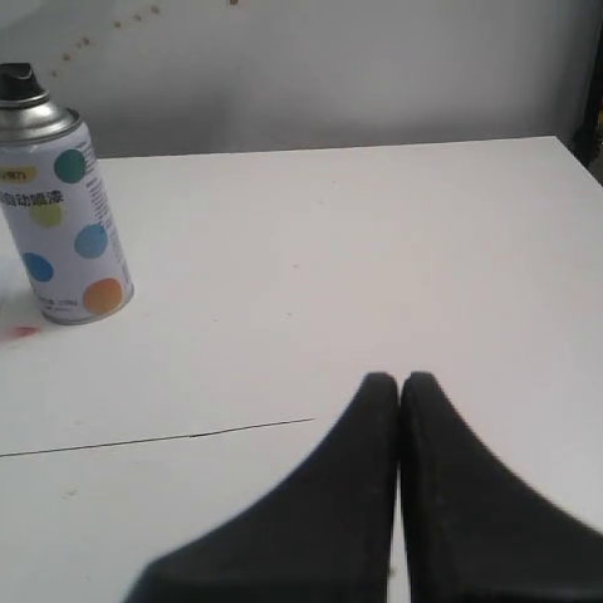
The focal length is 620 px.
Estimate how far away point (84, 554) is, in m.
0.289
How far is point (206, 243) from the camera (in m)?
0.523
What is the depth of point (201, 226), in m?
0.547
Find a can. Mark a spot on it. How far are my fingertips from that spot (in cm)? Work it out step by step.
Where the fingertips would meet: at (397, 450), depth ≈ 12.0 cm
Can: at (60, 207), depth ≈ 38.2 cm
Ahead = object depth - fingertip depth = 38.2 - 12.0 = 26.2 cm
Right of the fingertips ≈ -20.3 cm
Down from the fingertips ≈ -7.6 cm
Total distance = √(ahead² + right² + down²) = √(26.2² + (-20.3)² + (-7.6)²) = 34.0 cm
